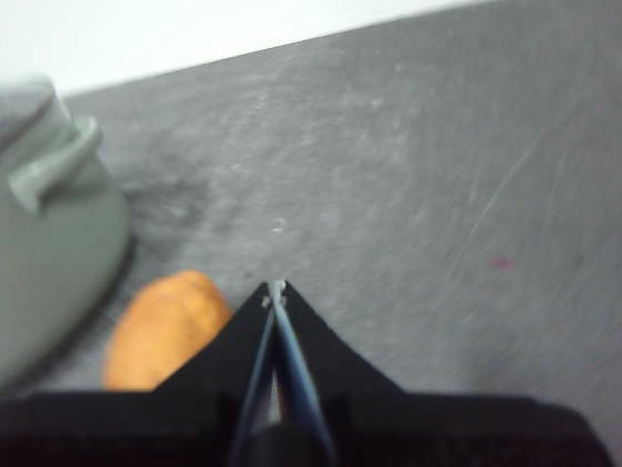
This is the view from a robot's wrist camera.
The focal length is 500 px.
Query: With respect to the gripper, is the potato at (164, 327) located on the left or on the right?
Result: That's left.
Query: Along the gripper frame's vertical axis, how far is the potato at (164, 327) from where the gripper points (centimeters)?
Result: Moving 7.8 centimeters down aligns it.
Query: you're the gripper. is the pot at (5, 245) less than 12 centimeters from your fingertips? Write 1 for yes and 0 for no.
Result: 0
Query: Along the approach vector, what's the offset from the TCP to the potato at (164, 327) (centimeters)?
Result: Roughly 9.5 centimeters.
